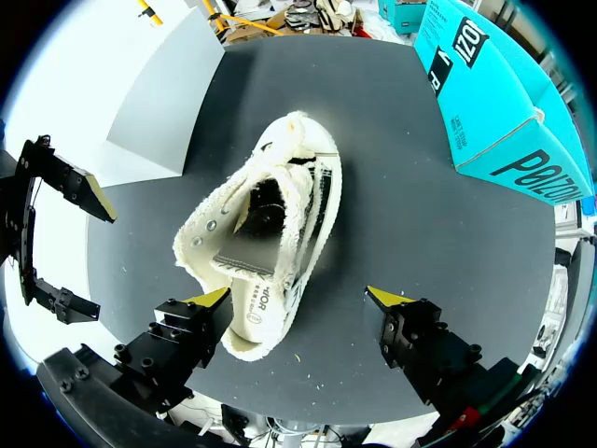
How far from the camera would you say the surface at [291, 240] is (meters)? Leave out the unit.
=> 0.126
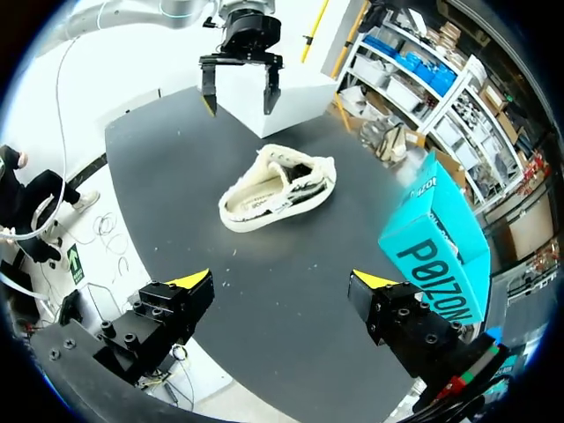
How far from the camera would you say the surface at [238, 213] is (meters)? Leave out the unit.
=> 0.315
